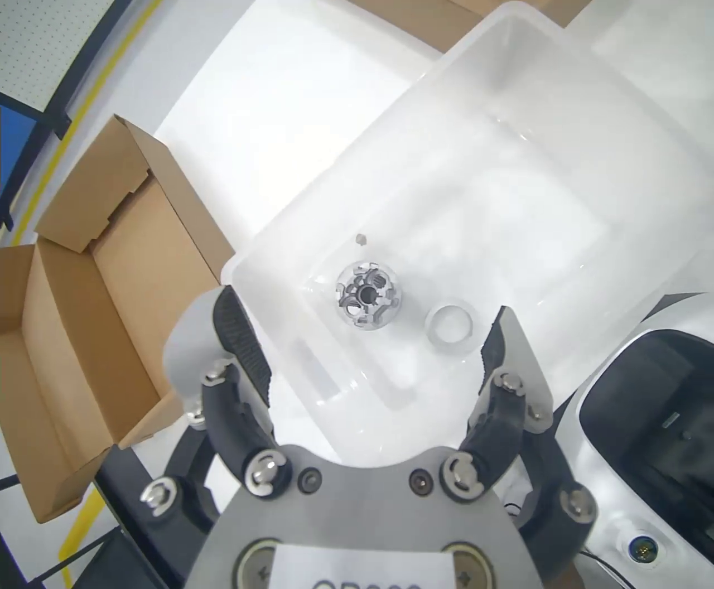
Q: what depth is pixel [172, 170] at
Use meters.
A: about 0.312 meters
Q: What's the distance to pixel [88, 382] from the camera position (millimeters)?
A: about 293 millimeters
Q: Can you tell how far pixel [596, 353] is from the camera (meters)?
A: about 0.217 meters
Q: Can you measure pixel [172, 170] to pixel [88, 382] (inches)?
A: about 10.6 inches
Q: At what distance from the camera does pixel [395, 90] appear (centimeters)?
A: about 26.4 centimeters
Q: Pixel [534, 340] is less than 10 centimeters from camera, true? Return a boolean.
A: false
